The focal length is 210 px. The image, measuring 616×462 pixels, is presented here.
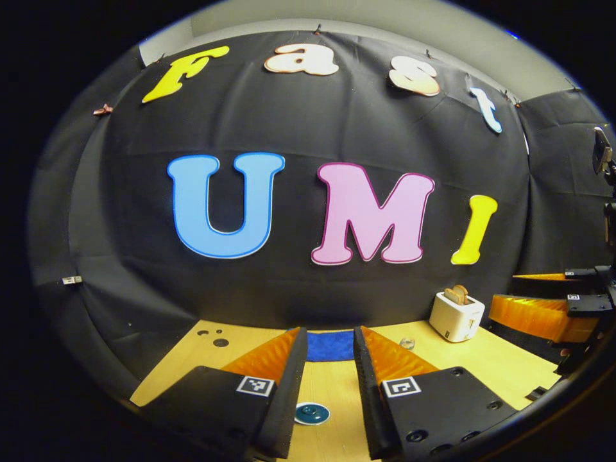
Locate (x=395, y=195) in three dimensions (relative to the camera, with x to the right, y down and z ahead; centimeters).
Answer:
(24.5, -11.5, 52.7)

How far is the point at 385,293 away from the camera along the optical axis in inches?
24.40

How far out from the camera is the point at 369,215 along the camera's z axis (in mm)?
547

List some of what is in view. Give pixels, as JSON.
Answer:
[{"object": "lidded teacup", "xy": [312, 413]}]

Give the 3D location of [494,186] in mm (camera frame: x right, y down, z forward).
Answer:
(680, -194, 496)

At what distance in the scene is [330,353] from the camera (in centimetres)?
52.2

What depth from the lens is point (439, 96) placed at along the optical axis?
1.495 ft

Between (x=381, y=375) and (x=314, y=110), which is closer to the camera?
(x=381, y=375)

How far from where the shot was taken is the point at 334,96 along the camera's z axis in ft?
1.578

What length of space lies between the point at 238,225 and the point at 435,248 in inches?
23.92

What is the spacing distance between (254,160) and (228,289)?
0.454m

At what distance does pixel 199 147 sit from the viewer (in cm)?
47.6

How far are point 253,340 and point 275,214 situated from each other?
50.3 centimetres

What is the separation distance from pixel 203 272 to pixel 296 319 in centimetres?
36.2

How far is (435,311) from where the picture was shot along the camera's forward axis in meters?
0.607

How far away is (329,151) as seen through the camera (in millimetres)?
512

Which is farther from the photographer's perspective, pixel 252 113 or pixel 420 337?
pixel 420 337

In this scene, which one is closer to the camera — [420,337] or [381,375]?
[381,375]
